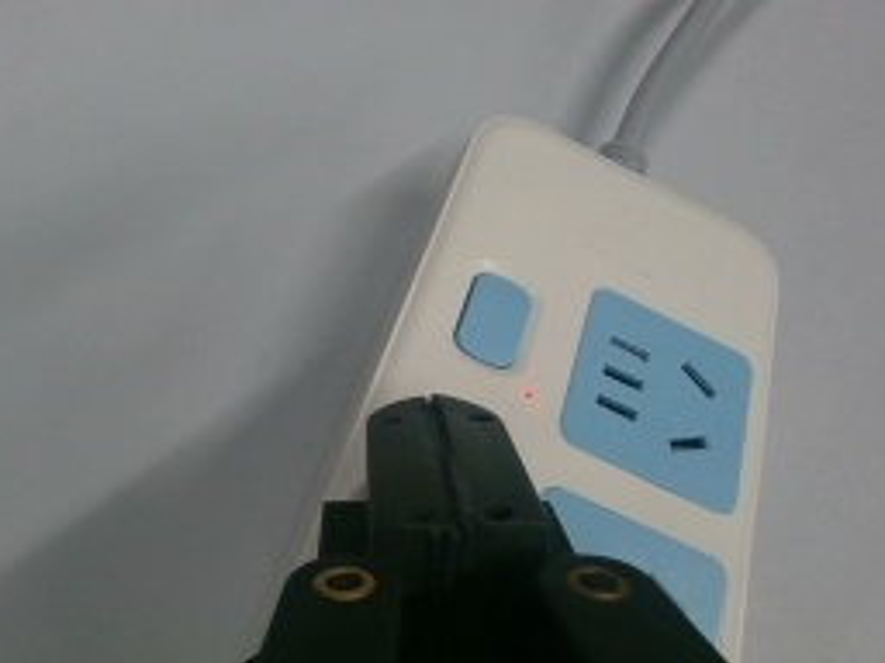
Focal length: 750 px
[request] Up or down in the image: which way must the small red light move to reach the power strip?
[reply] Up
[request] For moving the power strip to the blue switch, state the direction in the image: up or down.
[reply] Down
